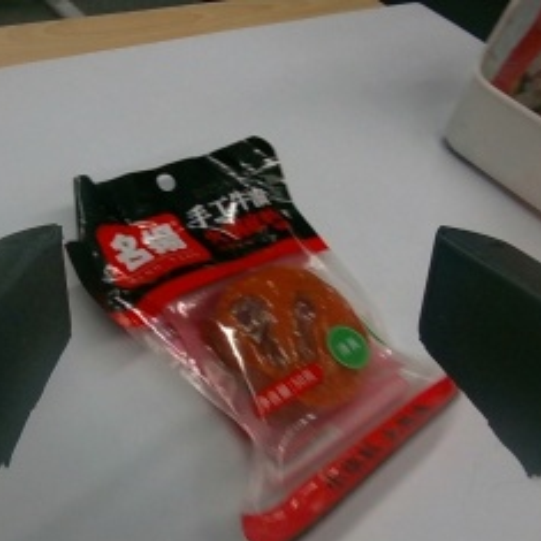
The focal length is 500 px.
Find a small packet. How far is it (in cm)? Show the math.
Pixel: (208, 268)
Opposite edges: (130, 174), (362, 477)
Apparent size = sqrt((362 - 130)^2 + (477 - 174)^2) = 382 px
True size ≈ 14.8 cm
Distance = focal length * true size / apparent size = 500 * 14.8 / 382 = 19.4 cm
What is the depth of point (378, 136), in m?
0.326
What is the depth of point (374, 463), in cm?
16.5
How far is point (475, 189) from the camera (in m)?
0.314
